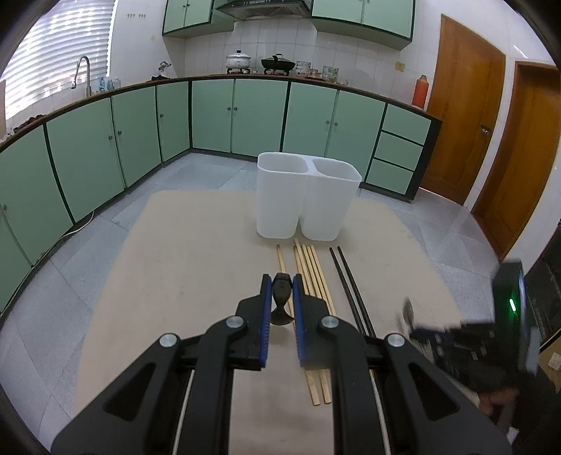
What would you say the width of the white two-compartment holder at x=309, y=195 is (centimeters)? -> 14.0 cm wide.
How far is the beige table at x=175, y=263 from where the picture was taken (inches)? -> Approximately 11.3 in.
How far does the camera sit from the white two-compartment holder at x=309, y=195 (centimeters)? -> Looks like 30.4 cm.
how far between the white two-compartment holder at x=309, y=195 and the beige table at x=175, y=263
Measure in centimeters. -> I'd say 22.0 cm.
